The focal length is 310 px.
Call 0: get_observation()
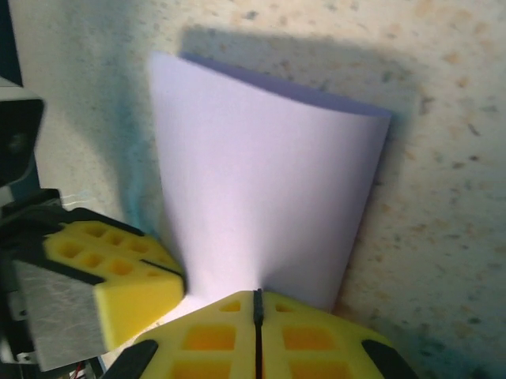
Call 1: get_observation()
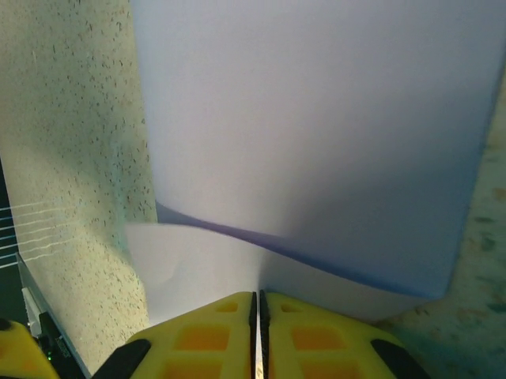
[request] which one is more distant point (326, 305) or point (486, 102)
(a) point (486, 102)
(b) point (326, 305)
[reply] b
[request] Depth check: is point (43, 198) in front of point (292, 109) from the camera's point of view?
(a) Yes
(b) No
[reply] b
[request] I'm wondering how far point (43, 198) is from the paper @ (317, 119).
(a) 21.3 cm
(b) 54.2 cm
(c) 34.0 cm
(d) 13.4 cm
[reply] c
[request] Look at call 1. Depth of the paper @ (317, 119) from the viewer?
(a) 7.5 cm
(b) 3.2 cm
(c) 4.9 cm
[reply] a
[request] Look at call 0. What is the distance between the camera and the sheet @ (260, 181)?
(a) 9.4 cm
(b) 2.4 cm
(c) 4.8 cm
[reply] a
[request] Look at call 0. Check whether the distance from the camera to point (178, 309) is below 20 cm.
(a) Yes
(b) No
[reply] a
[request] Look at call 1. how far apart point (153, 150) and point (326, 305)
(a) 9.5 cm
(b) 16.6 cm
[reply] a
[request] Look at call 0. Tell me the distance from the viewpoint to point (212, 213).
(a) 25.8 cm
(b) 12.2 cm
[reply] b
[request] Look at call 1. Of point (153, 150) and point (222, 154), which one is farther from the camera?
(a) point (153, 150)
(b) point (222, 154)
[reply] a
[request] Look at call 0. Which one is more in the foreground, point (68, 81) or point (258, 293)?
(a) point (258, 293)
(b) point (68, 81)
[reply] a
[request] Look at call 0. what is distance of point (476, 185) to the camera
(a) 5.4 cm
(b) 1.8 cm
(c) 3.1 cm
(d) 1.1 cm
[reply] a
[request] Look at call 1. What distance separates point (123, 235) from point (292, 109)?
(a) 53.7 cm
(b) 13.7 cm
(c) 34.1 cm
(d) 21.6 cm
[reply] b
